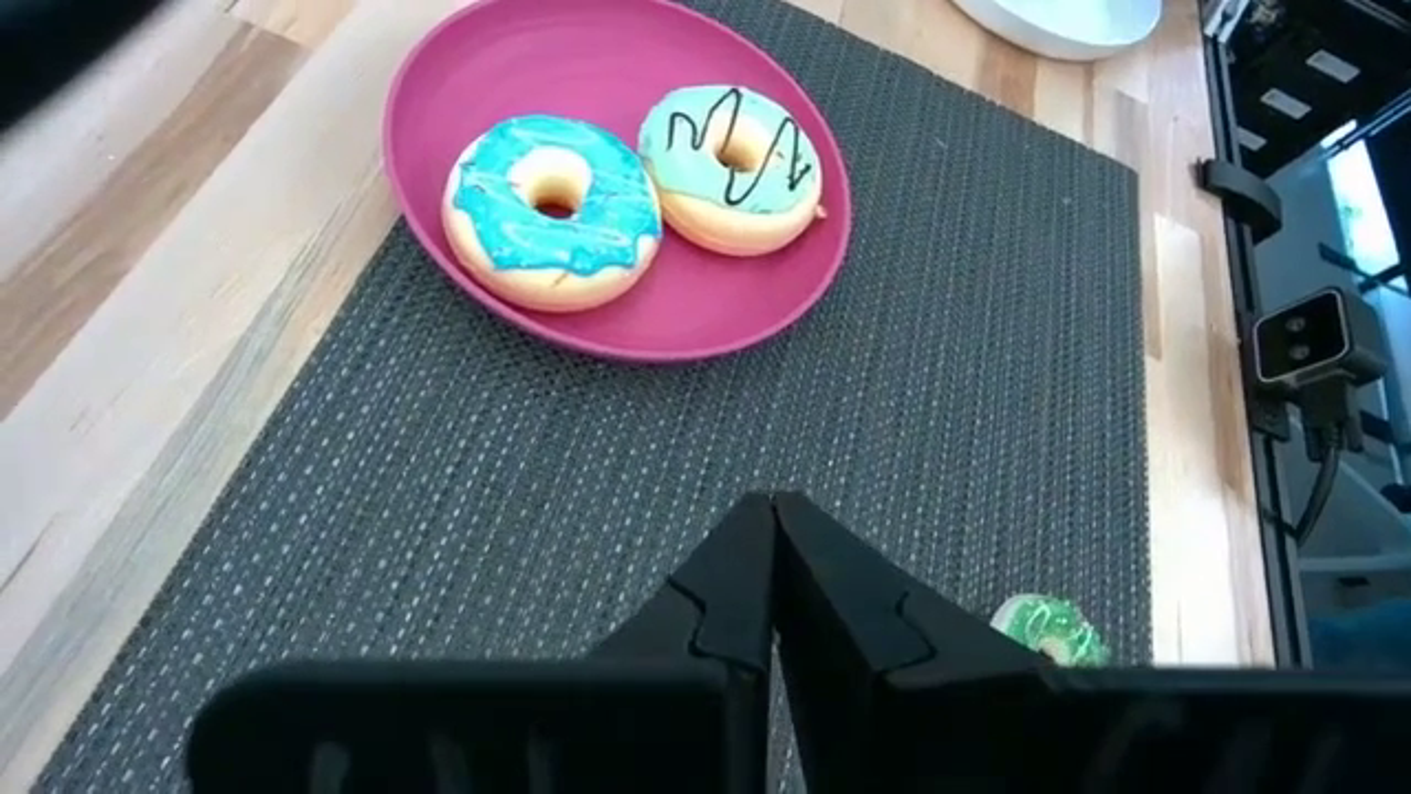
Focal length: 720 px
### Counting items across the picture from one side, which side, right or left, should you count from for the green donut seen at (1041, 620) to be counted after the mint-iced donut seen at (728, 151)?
left

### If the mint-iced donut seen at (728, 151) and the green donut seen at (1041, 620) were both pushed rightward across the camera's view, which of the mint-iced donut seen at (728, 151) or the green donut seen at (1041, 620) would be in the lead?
the green donut

